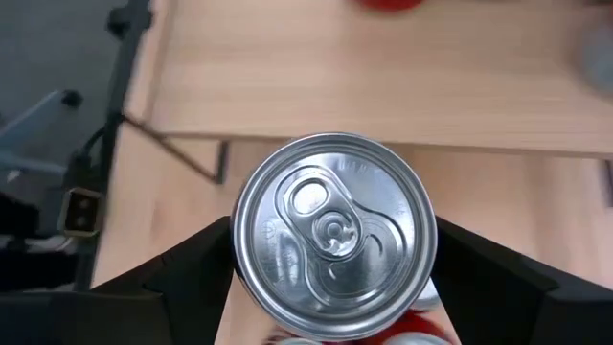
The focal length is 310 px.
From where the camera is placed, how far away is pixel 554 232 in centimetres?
30.1

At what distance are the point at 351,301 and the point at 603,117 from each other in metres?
0.20

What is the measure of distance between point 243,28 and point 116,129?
23.5cm

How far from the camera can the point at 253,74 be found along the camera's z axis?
0.677ft

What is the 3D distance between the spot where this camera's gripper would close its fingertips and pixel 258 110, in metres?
0.11

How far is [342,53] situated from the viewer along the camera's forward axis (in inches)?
8.11

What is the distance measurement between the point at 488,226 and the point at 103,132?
435 mm

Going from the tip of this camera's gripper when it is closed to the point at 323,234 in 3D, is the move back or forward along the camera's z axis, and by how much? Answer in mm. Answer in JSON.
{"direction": "back", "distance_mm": 18}

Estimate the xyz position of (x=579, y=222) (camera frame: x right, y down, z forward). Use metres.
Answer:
(0.273, 0.049, 0.302)

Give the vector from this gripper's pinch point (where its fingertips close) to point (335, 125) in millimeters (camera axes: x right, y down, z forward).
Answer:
(10, -48, 83)

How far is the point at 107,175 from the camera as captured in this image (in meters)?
0.35

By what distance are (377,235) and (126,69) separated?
1.337 feet

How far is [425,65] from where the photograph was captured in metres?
0.20

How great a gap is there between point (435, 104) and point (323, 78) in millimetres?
73

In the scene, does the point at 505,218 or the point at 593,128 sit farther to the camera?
the point at 505,218

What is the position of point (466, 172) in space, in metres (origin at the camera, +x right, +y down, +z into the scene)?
(0.172, -0.001, 0.322)

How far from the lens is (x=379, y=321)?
85 mm

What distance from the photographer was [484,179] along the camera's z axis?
0.32 meters

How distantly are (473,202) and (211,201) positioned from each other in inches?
10.75

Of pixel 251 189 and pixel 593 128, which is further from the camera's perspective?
pixel 593 128

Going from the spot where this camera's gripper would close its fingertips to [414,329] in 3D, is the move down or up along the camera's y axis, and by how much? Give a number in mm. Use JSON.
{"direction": "down", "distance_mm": 76}

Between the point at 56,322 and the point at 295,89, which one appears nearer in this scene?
the point at 56,322

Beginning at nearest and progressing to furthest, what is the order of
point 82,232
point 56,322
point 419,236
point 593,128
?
point 56,322, point 419,236, point 593,128, point 82,232

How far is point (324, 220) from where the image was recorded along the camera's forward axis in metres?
0.09

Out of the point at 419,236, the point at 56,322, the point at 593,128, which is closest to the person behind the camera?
the point at 56,322

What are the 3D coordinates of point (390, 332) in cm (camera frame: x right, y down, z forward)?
(5.4, 9.8, 19.0)

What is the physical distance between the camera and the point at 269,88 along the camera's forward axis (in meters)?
0.20
